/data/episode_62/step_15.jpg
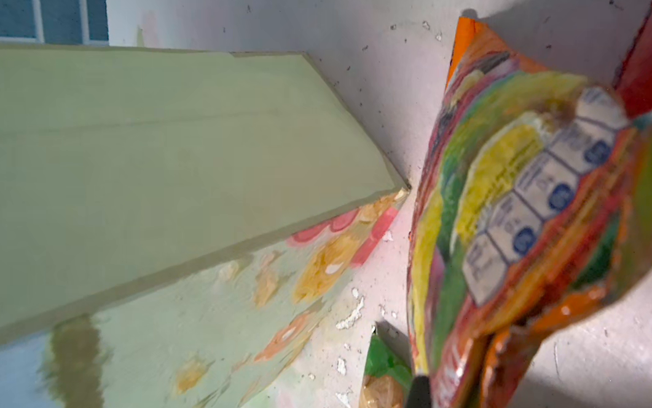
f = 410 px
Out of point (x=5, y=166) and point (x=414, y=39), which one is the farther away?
point (x=414, y=39)
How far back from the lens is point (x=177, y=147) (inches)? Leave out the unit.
6.8
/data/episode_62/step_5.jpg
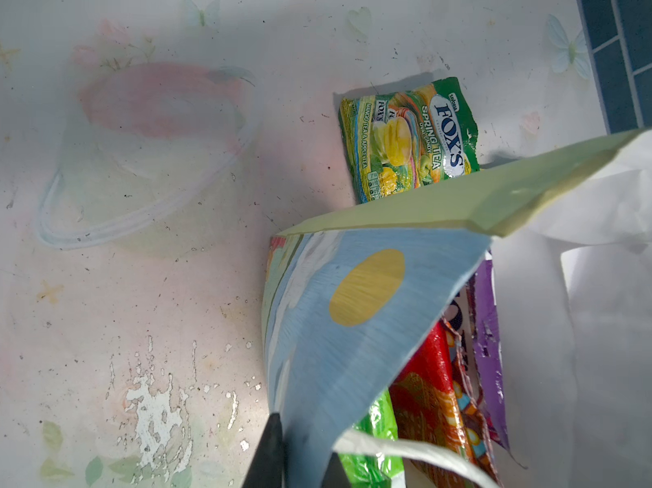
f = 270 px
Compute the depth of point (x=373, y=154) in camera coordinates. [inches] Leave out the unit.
13.0
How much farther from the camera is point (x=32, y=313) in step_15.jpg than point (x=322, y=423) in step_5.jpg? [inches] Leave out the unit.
2.2
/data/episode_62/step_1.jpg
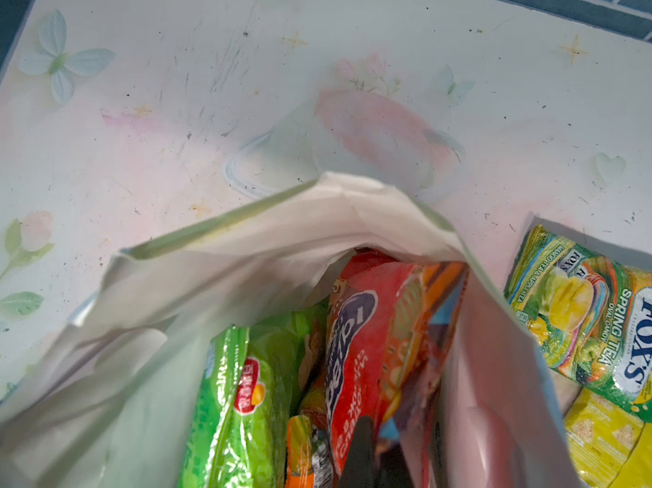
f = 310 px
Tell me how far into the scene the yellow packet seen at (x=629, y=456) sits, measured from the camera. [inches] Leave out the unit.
9.7
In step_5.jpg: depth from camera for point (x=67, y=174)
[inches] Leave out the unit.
9.9
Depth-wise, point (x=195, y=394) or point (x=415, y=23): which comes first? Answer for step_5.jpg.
point (x=195, y=394)
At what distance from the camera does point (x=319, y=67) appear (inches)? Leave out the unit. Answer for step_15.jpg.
10.0
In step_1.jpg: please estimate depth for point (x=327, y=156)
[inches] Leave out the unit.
14.4
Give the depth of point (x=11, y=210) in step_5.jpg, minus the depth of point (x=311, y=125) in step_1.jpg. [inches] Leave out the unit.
-5.6
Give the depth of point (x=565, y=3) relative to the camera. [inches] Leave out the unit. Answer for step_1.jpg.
13.4
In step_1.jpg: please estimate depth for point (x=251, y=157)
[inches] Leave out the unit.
15.0
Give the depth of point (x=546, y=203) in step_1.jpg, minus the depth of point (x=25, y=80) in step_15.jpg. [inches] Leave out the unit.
5.9
